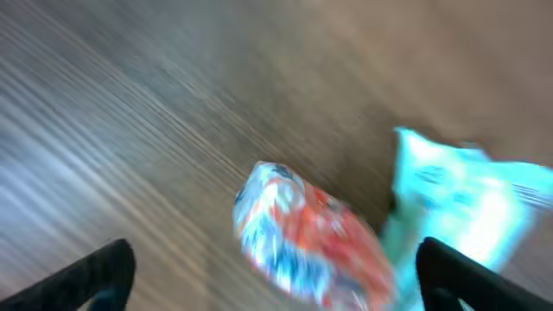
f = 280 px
**Tell me how far into the scene the surface at <27, 79> sits, measured from the camera.**
about 145 mm

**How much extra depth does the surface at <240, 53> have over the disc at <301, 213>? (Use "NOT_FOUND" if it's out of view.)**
NOT_FOUND

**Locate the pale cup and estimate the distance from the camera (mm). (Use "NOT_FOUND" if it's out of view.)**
NOT_FOUND

**depth of the teal packet
(Use "NOT_FOUND" if it's out of view.)**
about 129 mm

